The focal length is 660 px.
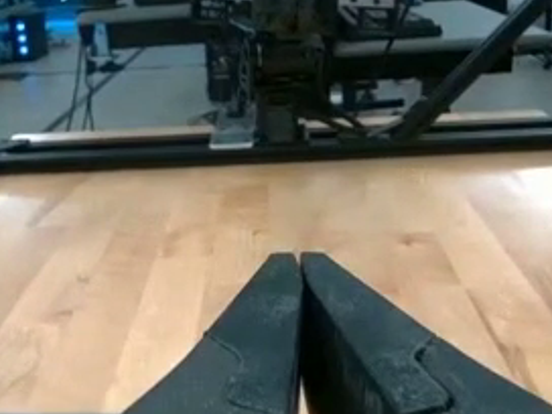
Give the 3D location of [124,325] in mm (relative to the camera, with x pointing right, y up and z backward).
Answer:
(-107, -83, -460)

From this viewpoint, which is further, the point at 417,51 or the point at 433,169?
the point at 417,51

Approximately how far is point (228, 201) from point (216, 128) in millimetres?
202

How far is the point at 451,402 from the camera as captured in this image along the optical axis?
63mm

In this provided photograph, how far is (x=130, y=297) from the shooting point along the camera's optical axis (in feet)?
1.627

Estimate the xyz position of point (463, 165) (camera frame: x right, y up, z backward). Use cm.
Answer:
(20.6, 4.7, -73.8)

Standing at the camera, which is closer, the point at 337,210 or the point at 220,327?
the point at 220,327

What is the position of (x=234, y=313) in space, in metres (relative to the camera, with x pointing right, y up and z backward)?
(-0.005, -0.013, -0.083)

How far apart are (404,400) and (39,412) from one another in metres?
0.359

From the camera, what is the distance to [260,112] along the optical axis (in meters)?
0.762

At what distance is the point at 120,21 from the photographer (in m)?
1.085

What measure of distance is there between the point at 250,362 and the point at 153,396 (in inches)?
0.46

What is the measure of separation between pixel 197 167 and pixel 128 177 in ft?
0.267

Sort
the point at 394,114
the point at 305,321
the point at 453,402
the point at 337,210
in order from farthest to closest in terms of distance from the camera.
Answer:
1. the point at 394,114
2. the point at 337,210
3. the point at 305,321
4. the point at 453,402

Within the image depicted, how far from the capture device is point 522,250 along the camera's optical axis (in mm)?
538

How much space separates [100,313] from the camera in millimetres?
475

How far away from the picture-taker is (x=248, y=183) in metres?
0.711

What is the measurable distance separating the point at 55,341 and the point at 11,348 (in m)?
0.030

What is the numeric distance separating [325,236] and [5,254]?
0.284 m

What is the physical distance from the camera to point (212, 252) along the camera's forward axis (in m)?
0.561

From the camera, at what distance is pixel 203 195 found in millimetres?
685

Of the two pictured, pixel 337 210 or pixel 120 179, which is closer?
pixel 337 210

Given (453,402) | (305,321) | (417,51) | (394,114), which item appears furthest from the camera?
(417,51)
